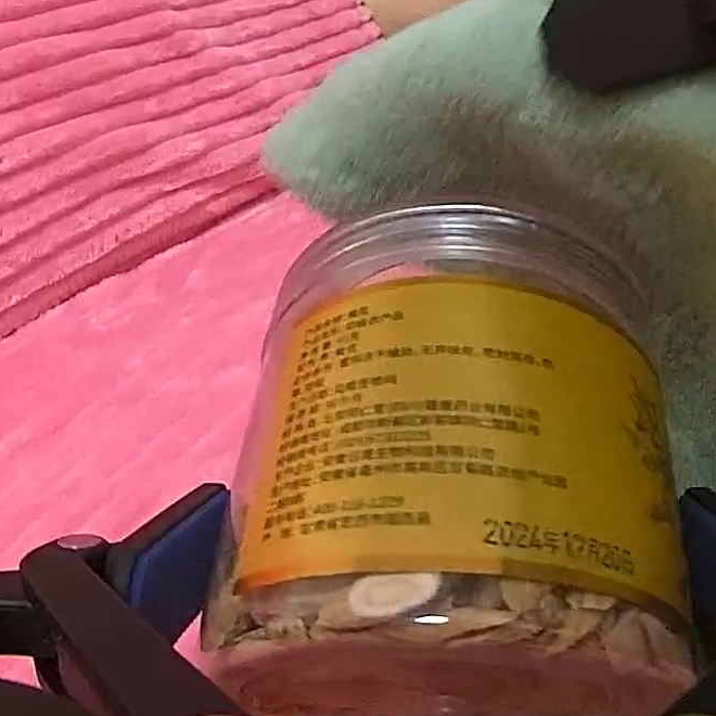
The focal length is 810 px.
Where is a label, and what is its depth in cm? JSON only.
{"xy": [477, 426], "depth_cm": 10.5}
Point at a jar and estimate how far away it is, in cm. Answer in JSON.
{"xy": [454, 539], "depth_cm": 9.5}
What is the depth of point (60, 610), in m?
0.078
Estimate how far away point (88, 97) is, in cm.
46.8
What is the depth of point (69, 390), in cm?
35.6
